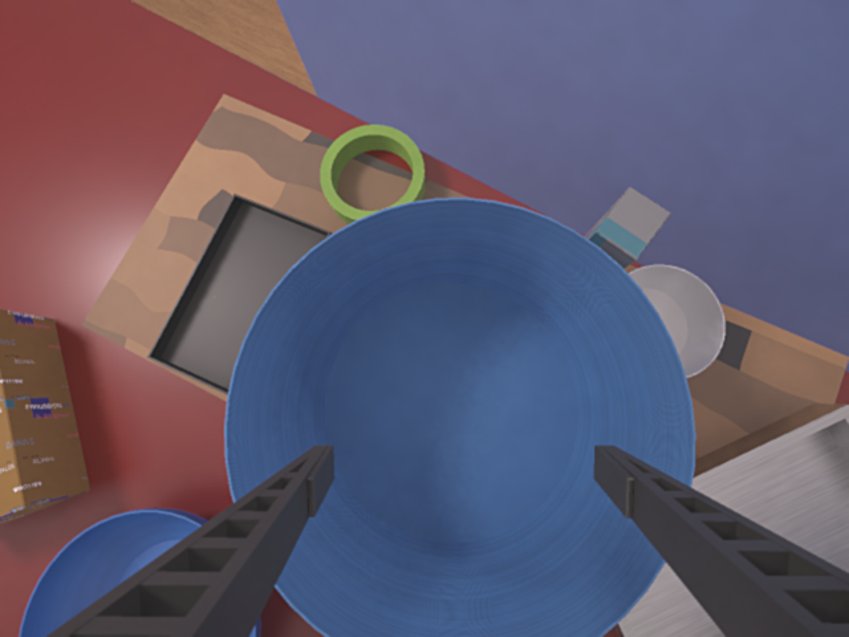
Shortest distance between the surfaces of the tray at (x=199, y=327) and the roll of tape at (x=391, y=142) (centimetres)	2
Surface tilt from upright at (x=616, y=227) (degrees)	90
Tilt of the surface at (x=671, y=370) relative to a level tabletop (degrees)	90
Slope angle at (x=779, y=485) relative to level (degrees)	0
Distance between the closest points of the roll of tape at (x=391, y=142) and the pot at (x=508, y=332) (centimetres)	6
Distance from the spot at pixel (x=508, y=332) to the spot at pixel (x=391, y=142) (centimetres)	21
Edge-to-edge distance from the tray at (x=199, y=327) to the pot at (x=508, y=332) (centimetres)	4
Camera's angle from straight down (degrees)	10
